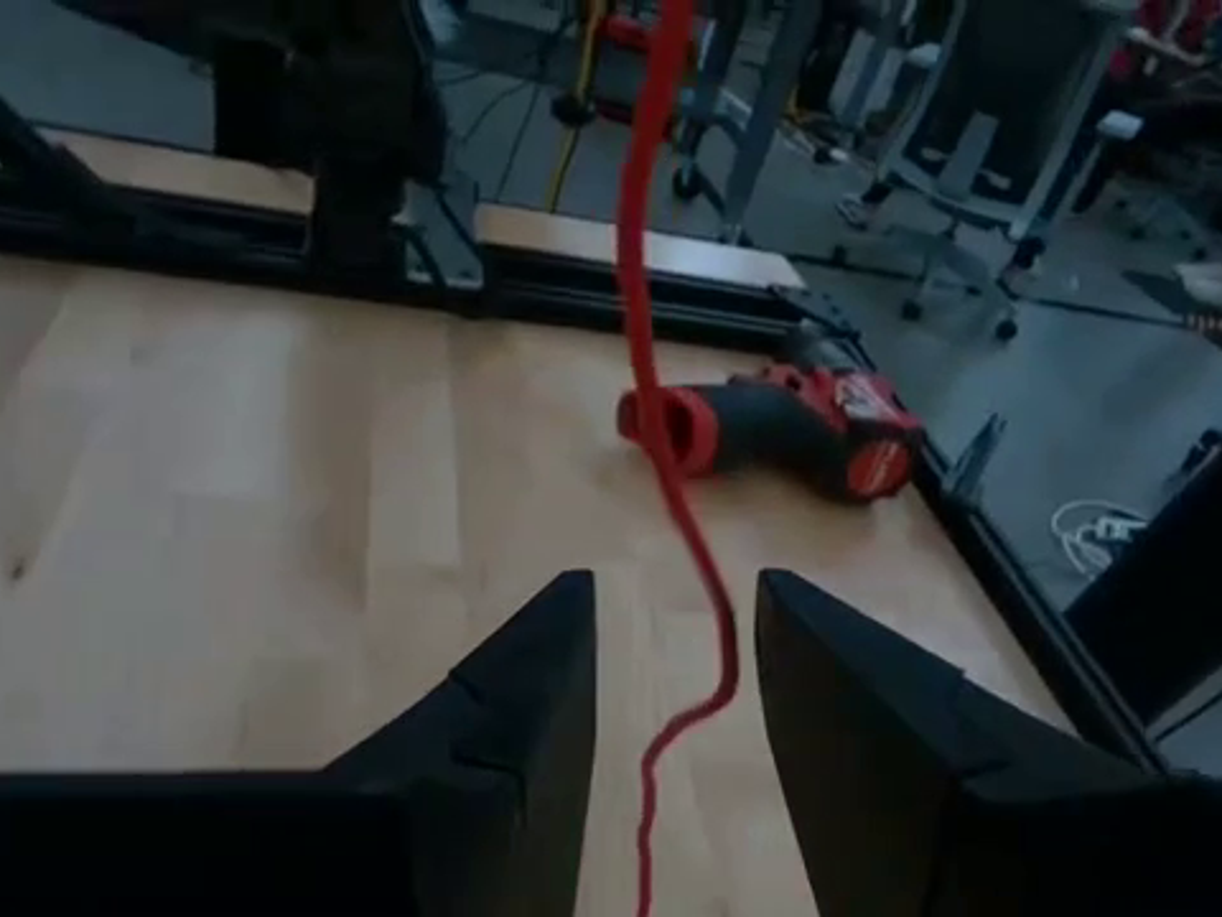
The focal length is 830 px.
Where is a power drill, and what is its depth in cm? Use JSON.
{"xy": [808, 419], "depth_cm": 48.0}
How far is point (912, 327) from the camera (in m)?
2.759
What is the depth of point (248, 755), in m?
0.291
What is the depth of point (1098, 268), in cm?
380.9
